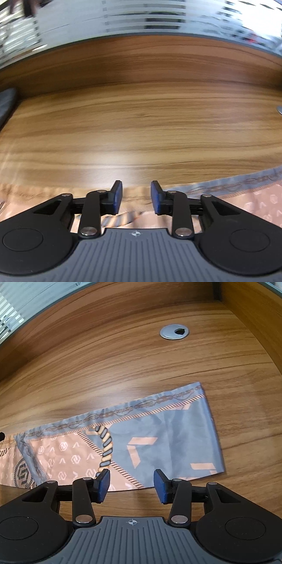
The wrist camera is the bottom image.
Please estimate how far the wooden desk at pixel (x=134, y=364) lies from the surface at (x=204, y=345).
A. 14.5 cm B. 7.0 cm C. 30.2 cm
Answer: A
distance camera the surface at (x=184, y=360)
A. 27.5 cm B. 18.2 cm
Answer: A
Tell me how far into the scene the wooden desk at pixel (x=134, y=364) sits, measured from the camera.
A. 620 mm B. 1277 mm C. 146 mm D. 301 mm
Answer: D
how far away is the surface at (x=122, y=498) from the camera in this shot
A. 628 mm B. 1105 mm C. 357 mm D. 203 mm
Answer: D
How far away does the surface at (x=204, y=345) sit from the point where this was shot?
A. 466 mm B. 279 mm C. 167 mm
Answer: B
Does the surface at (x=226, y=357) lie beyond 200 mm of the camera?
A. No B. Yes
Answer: B
